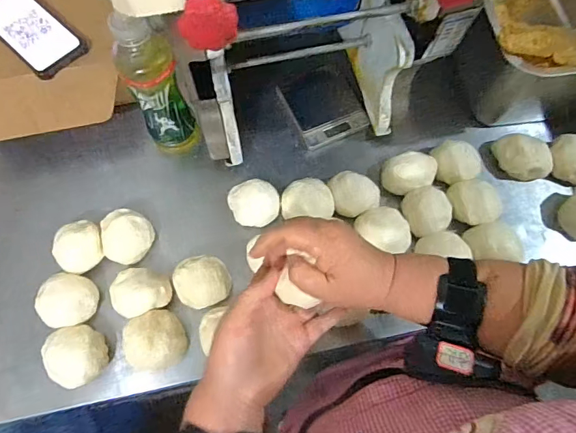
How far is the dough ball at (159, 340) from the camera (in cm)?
52.5
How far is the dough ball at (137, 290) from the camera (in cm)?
54.3
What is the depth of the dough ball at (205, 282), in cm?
54.7
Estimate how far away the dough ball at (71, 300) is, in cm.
54.3
